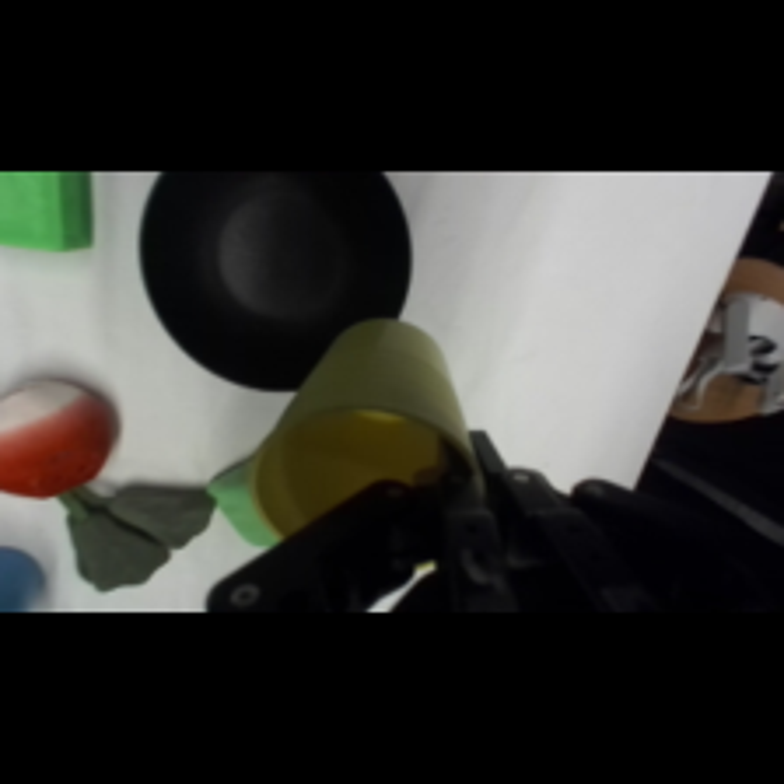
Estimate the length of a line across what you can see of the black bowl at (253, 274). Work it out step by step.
Physical span ≈ 17.1 cm
Opposite edges: (148, 281), (407, 281)
Apparent span = 407 - 148 = 259 px
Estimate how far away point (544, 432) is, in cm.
46.5
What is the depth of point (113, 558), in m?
0.357
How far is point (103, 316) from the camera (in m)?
0.314
